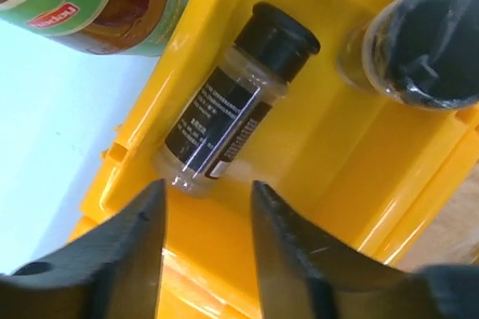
Could a parallel gripper set to 0.08 m close around the bottle near (255, 68)? Return a boolean. True
Could you estimate how far the spice jar near (440, 49) is from the camera? (Unit: m) The picture puts the spice jar near (440, 49) at a depth of 0.133 m.
distance from camera to the bottle near (255, 68)? (Unit: m) Relative to the camera, the bottle near (255, 68) sits at a depth of 0.202 m.
Work out how far the bottle near (255, 68) is from the spice jar near (440, 49). (Unit: m) The segment joining the bottle near (255, 68) and the spice jar near (440, 49) has a length of 0.087 m.
